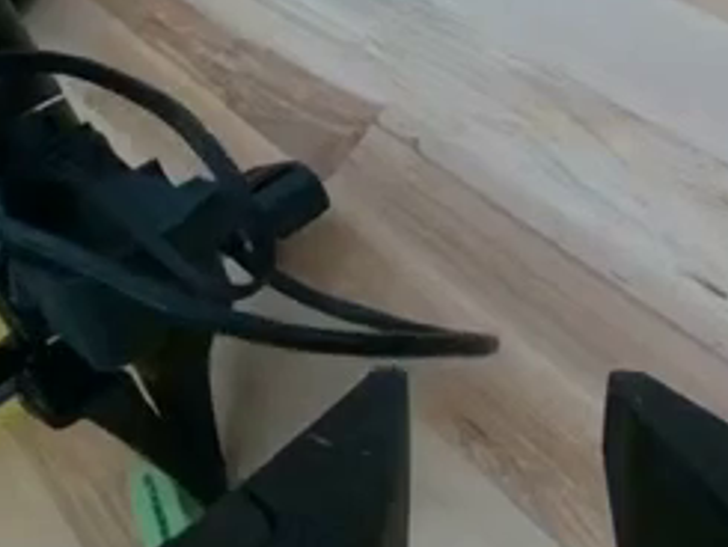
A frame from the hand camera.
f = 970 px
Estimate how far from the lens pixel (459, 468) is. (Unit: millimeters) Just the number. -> 327
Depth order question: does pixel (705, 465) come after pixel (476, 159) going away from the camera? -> no
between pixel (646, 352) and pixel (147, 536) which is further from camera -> pixel (147, 536)
